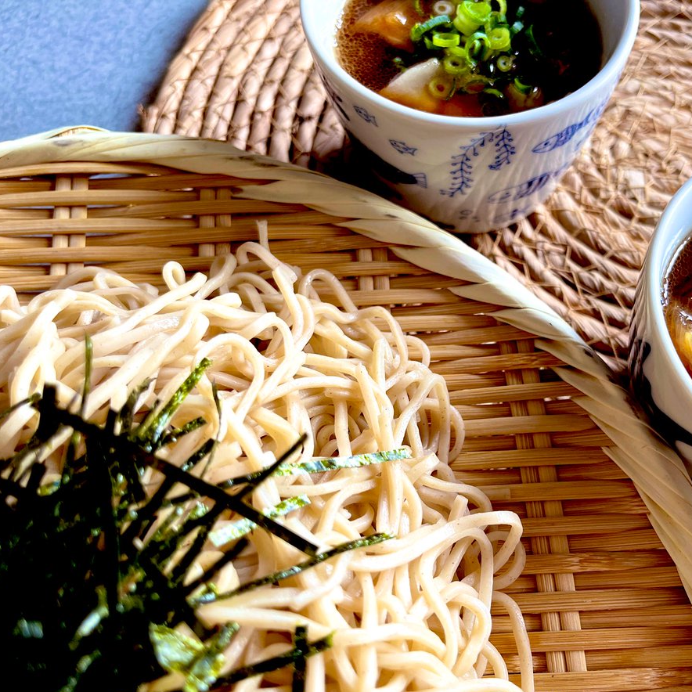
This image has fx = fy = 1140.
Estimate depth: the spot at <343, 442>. 248 mm
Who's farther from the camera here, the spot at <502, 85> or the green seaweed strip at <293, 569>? the spot at <502, 85>
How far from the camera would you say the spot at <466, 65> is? 287 mm
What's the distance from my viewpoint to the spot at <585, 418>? 259 mm
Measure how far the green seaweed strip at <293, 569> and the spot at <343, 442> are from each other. 37 mm
